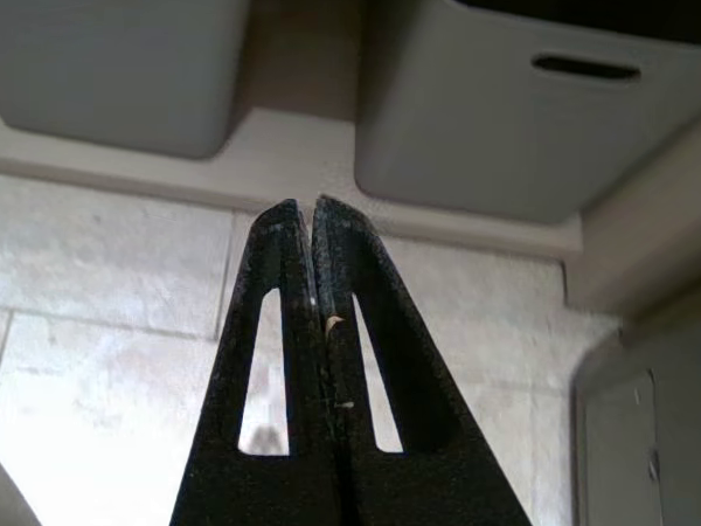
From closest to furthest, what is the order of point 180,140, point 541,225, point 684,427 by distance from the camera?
point 684,427
point 180,140
point 541,225

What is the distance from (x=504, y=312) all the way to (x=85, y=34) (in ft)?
1.677

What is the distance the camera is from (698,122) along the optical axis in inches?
26.17

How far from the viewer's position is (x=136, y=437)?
0.692 m

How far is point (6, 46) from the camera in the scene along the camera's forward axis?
1.979 ft

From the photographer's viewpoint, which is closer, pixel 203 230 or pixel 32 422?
pixel 32 422

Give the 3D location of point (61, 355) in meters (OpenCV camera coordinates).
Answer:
(-0.278, 0.089, 0.704)

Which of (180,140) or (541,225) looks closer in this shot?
(180,140)

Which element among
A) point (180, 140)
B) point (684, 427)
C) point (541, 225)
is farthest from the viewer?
point (541, 225)

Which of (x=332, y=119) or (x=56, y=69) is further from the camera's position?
(x=332, y=119)

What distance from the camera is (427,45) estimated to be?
1.868 feet

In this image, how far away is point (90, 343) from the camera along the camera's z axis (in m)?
0.716

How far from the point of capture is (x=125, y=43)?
59.4cm

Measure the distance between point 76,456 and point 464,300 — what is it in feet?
1.396

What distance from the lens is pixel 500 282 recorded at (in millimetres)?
858

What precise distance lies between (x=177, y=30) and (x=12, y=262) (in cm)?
31.2

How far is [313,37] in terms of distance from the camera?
2.851 feet

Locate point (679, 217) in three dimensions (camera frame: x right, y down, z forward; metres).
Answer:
(0.272, -0.038, 0.685)

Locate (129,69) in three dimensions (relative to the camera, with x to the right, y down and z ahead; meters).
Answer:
(-0.189, -0.164, 0.626)

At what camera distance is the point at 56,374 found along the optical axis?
0.696 metres

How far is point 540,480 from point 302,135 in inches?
16.71

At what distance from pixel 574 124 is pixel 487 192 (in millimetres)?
137

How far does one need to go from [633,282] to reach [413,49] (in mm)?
343
